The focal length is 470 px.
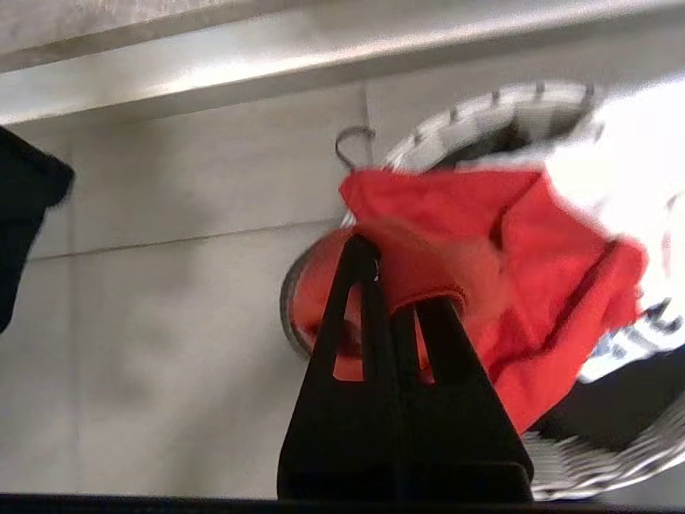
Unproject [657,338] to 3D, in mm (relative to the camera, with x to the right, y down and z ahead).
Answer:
(264, 68, 387)

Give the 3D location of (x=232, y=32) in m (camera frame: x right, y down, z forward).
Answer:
(-0.161, -0.330, 0.688)

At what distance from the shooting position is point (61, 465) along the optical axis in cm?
84.5

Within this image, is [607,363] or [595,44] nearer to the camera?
[607,363]

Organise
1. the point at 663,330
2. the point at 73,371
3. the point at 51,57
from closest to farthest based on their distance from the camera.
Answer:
the point at 663,330, the point at 51,57, the point at 73,371

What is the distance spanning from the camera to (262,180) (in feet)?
2.81

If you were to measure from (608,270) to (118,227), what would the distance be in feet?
2.76

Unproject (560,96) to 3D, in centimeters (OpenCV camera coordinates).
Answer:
(19.8, -14.6, 42.4)

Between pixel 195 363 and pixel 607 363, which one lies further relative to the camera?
pixel 195 363

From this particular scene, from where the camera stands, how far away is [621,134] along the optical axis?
0.40 m

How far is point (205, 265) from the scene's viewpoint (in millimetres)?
861

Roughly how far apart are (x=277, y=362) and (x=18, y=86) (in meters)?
0.63

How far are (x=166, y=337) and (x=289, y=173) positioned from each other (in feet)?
1.23

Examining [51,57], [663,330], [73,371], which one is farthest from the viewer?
[73,371]

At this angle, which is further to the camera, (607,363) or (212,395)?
(212,395)

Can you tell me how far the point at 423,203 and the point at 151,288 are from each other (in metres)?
0.64

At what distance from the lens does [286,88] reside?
0.85 metres

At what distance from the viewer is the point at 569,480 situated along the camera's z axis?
0.40 meters

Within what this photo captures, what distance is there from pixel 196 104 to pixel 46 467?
0.73 metres

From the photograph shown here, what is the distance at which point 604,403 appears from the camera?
1.390ft

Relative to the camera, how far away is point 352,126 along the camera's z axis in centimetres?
83.3

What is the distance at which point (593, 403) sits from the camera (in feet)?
1.40

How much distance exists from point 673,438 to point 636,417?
3.3 cm
